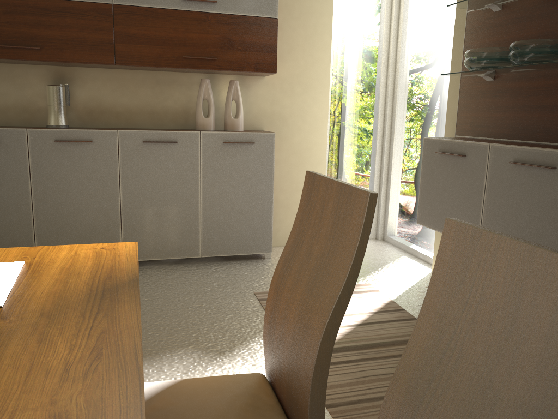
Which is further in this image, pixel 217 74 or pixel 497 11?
pixel 217 74

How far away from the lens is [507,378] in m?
0.55

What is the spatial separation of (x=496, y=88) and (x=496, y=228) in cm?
97

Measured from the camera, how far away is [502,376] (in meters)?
0.56

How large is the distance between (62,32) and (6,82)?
0.63 meters

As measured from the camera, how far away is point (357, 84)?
434 centimetres

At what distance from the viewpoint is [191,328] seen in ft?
8.63

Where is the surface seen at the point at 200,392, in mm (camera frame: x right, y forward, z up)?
(-193, 1182, -447)

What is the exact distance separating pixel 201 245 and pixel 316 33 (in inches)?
78.4

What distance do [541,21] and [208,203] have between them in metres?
2.44

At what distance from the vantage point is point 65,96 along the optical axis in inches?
132

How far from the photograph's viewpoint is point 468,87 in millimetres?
3200

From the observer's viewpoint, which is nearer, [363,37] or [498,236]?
[498,236]

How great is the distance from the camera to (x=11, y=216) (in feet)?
10.9

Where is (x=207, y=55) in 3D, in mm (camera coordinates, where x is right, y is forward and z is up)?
(-516, 3479, 1108)

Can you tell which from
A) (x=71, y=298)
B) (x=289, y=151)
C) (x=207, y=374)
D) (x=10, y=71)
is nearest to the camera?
(x=71, y=298)

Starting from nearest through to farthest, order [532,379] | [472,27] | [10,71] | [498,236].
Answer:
[532,379], [498,236], [472,27], [10,71]

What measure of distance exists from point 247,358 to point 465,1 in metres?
2.36

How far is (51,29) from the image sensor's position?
3.17 m

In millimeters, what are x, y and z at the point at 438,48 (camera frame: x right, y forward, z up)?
(1242, 3753, 1246)

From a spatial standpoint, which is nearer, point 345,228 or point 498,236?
point 498,236

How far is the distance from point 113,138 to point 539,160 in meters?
2.66

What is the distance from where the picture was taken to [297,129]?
4.14 m
